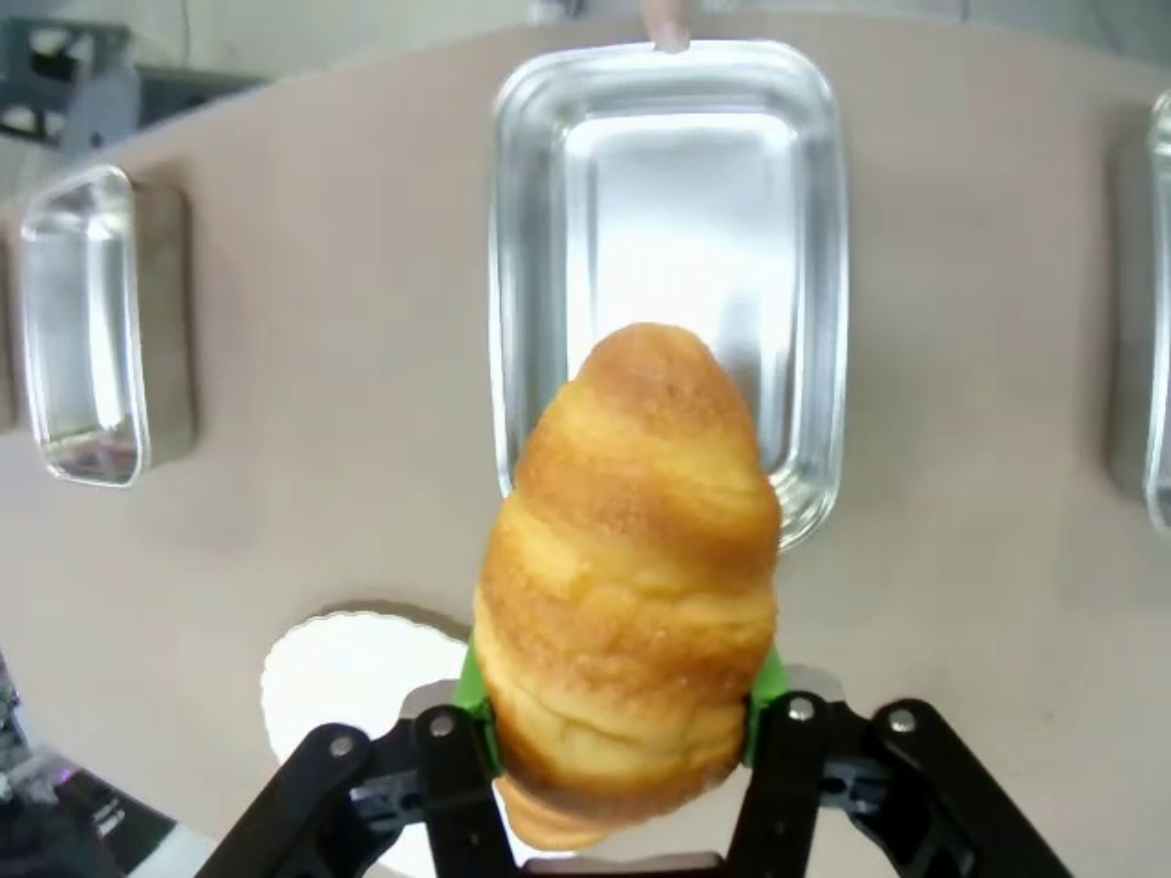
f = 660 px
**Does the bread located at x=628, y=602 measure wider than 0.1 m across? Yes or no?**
no

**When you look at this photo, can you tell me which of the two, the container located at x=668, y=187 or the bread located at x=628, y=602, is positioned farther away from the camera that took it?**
the container

